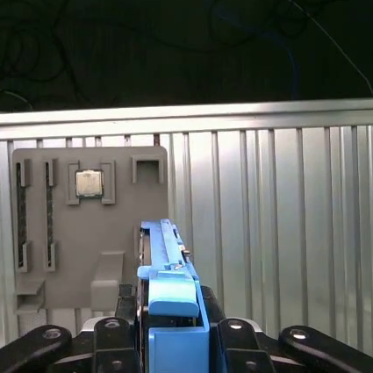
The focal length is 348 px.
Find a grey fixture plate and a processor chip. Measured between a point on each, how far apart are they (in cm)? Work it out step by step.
Grey fixture plate: at (42, 242), depth ≈ 46.3 cm
Processor chip: at (89, 182), depth ≈ 45.4 cm
Difference across the image ≈ 10.4 cm
Depth difference = 46.3 - 45.4 = 0.9 cm
Distance = √(difference across the image² + depth difference²) = √(10.4² + 0.9²) = 10.4 cm
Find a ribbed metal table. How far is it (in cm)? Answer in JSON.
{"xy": [287, 216], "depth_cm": 48.7}
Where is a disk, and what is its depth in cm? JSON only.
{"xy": [163, 255], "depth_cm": 17.9}
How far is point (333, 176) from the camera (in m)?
0.489
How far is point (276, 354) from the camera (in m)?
0.106
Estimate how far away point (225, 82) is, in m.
1.326
